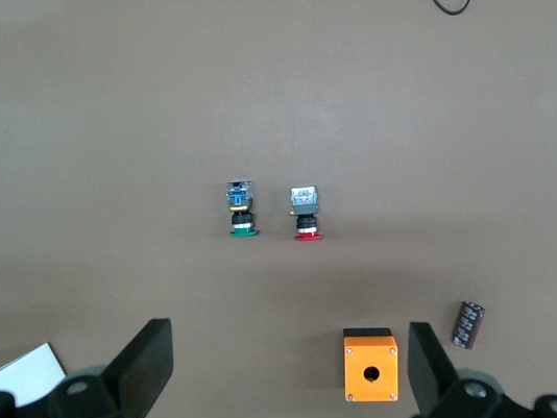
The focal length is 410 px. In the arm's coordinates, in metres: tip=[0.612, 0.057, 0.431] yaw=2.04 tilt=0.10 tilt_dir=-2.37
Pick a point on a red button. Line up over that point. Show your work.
Red button: pixel (307, 213)
Where the gripper would land: (319, 218)
Gap right in the image ≈ -0.017 m
Gap up in the image ≈ 0.011 m
Image right, in the arm's axes = (cos(yaw), sin(yaw)) = (cos(2.04), sin(2.04)) = (-0.452, 0.892)
Image up, in the arm's axes = (-sin(yaw), cos(yaw)) = (-0.892, -0.452)
Move = gap right * image right + gap up * image up = -0.017 * (-0.452, 0.892) + 0.011 * (-0.892, -0.452) = (-0.002, -0.020) m
Target = tip + move = (0.612, 0.057) + (-0.002, -0.020) = (0.610, 0.037) m
Distance to move = sqrt((-0.002)^2 + (-0.020)^2) = 0.02010 m
Lined up before the move (within 0.02 m)? 0.02010 >= 0.02, so no
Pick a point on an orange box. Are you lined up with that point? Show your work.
Orange box: pixel (370, 366)
Where the gripper would land: (319, 218)
Gap right in the image ≈ 0.069 m
Gap up in the image ≈ -0.198 m
Image right, in the arm's axes = (cos(yaw), sin(yaw)) = (cos(2.04), sin(2.04)) = (-0.452, 0.892)
Image up, in the arm's axes = (-sin(yaw), cos(yaw)) = (-0.892, -0.452)
Move = gap right * image right + gap up * image up = 0.069 * (-0.452, 0.892) + (-0.198) * (-0.892, -0.452) = (0.145, 0.151) m
Target = tip + move = (0.612, 0.057) + (0.145, 0.151) = (0.757, 0.208) m
Distance to move = sqrt(0.145^2 + 0.151^2) = 0.209 m
Lined up (within 0.02 m)? 0.209 >= 0.02, so no
